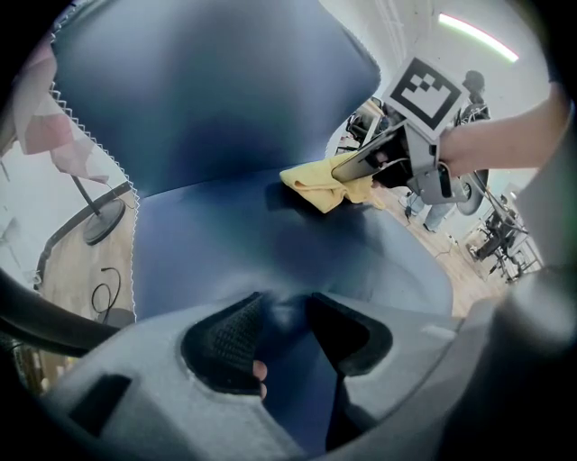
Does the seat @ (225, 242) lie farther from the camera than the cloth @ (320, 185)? No
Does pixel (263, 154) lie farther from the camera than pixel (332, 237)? Yes
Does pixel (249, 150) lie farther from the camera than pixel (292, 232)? Yes
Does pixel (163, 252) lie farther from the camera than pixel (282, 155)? No
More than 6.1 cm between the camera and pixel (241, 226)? Yes
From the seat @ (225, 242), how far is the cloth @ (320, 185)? 14.3 cm
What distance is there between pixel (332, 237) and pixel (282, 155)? 17.9 cm
